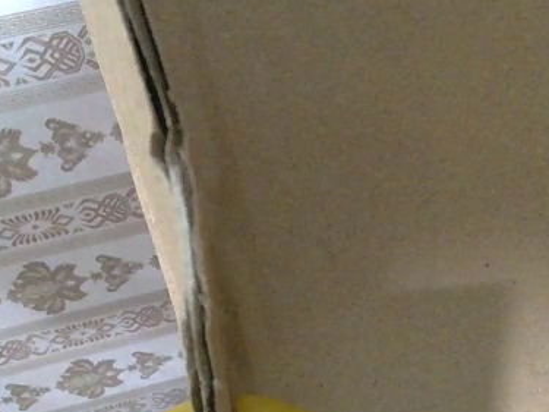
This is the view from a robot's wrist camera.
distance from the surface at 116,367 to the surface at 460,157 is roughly 56 centimetres
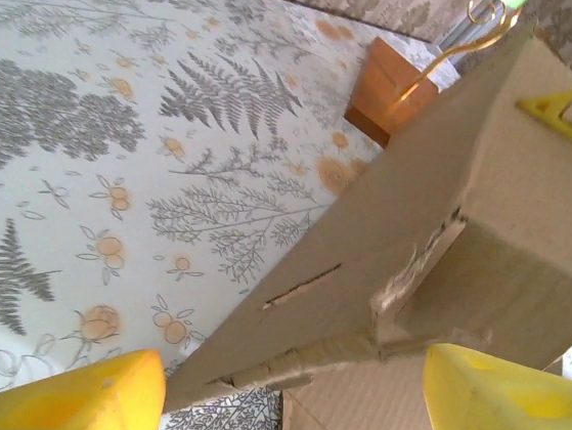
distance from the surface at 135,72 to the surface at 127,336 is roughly 20 centimetres
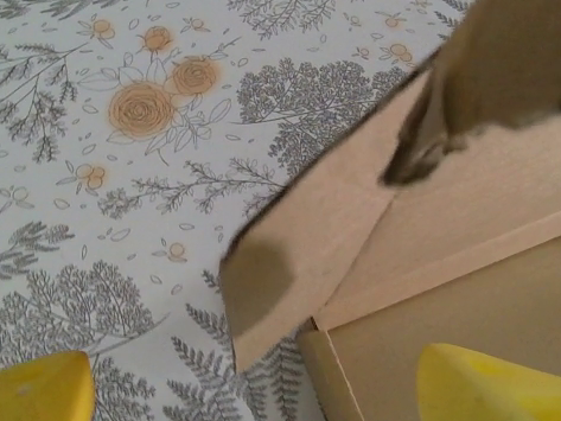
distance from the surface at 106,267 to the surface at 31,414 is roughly 18 centimetres
